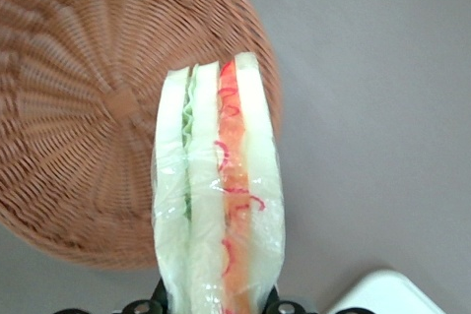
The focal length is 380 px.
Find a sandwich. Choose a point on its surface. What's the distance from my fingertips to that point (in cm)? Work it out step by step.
Where the fingertips would meet: at (221, 278), depth ≈ 16.3 cm
Sandwich: at (220, 209), depth ≈ 14.5 cm
Forward = object depth - fingertip depth = 14.5 - 16.3 = -1.8 cm
Right of the fingertips ≈ 0.1 cm
Down from the fingertips ≈ -3.2 cm
Distance = sqrt(forward^2 + right^2 + down^2) = sqrt((-1.8)^2 + 0.1^2 + (-3.2)^2) = 3.7 cm
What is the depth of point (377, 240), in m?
0.394
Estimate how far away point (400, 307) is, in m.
0.403
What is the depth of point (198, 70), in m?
0.193
